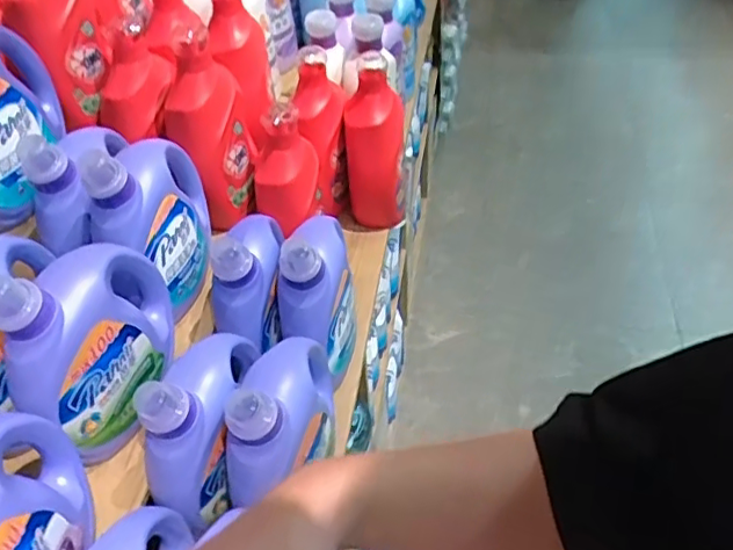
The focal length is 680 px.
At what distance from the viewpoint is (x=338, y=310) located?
3.364 feet

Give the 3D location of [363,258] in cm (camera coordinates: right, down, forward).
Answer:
(-0.6, -3.5, 141.3)

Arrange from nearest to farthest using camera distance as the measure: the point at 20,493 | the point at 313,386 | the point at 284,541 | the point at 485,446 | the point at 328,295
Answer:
1. the point at 284,541
2. the point at 485,446
3. the point at 20,493
4. the point at 313,386
5. the point at 328,295

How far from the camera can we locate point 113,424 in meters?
0.86

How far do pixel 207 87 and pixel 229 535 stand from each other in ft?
2.97

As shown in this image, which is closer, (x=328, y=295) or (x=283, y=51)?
(x=328, y=295)

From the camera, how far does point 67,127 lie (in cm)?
114.9

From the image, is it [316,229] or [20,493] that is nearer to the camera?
[20,493]

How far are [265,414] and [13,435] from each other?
0.817 ft

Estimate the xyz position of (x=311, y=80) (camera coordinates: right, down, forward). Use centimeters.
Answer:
(-10.8, -38.1, 133.7)

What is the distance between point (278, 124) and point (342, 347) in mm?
385

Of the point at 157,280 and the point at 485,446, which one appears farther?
the point at 157,280

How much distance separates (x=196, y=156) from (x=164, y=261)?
0.814ft

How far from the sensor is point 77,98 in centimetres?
115.1

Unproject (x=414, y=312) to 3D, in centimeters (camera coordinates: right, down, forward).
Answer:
(16.7, 13.1, 236.9)

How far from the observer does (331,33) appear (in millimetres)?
1457

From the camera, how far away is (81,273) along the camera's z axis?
86.9 centimetres

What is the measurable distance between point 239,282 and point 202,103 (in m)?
0.34

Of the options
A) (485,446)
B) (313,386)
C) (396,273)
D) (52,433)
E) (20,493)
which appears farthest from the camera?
(396,273)

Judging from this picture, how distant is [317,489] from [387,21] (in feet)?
4.50

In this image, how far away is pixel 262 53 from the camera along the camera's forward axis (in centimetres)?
130.2

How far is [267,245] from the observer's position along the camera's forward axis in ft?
3.46

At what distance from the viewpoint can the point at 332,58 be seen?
1.53 meters
